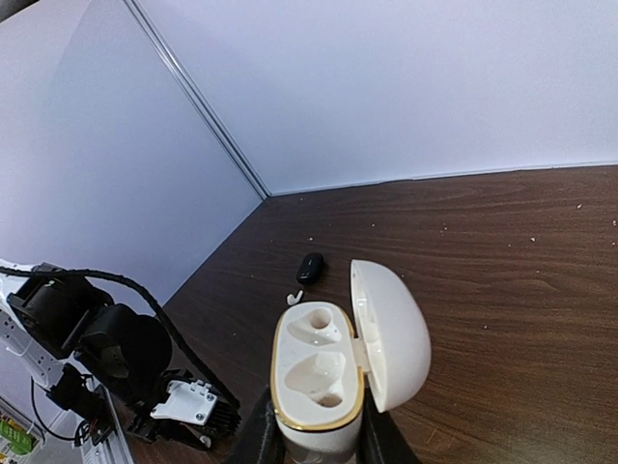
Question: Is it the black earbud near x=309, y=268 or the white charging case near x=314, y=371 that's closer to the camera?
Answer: The white charging case, I think.

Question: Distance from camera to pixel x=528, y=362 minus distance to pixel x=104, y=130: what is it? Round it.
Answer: That's about -48 centimetres.

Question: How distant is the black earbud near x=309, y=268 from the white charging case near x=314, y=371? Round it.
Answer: The distance is about 45 centimetres.

